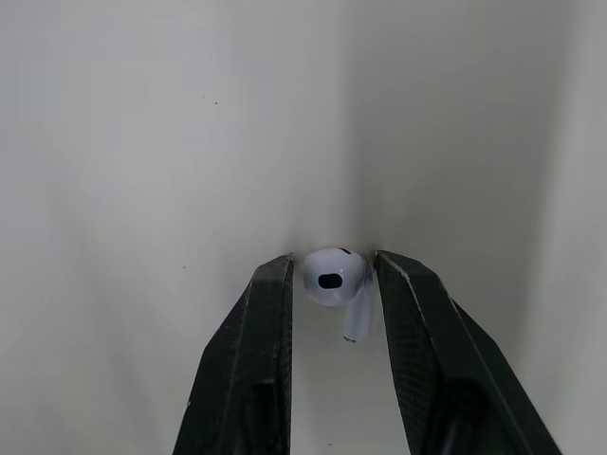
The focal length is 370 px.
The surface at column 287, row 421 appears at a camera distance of 7.1 centimetres.
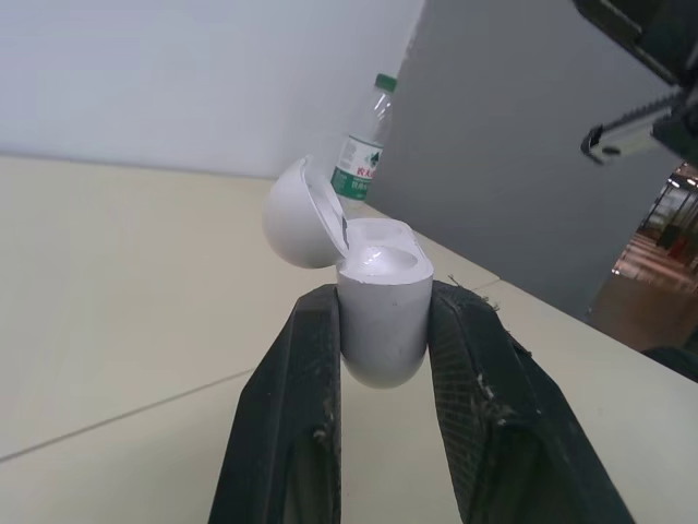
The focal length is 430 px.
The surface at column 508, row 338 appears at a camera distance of 7.2 centimetres.
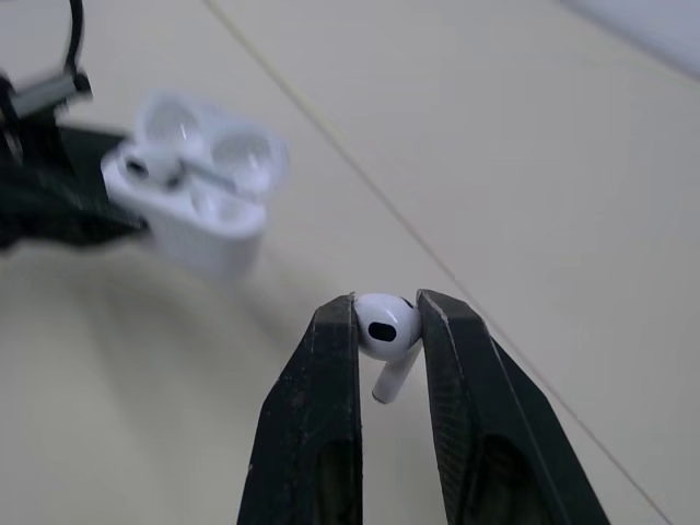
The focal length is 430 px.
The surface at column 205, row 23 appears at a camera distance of 48.0 centimetres.
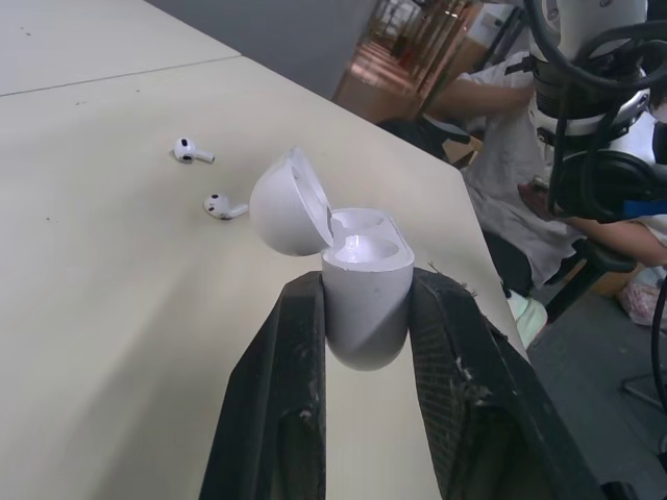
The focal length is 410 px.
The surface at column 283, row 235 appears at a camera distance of 9.1 centimetres.
